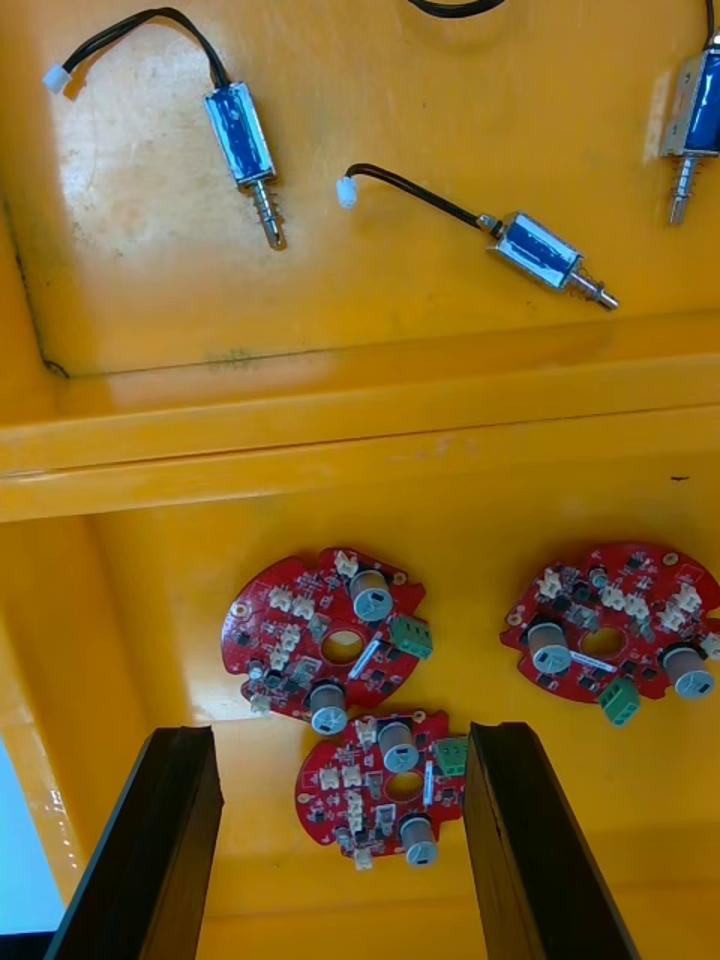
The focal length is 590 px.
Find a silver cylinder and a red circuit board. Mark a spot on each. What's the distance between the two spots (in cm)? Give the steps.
Silver cylinder: at (398, 747), depth ≈ 26.2 cm
Red circuit board: at (581, 602), depth ≈ 25.3 cm
Difference in the image plane ≈ 10.3 cm
Depth difference = 26.2 − 25.3 = 0.9 cm
Straight-line distance = √(difference in the image plane² + depth difference²) = √(10.3² + 0.9²) = 10.3 cm
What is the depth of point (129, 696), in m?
0.278
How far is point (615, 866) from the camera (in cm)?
31.5
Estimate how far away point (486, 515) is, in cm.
25.3
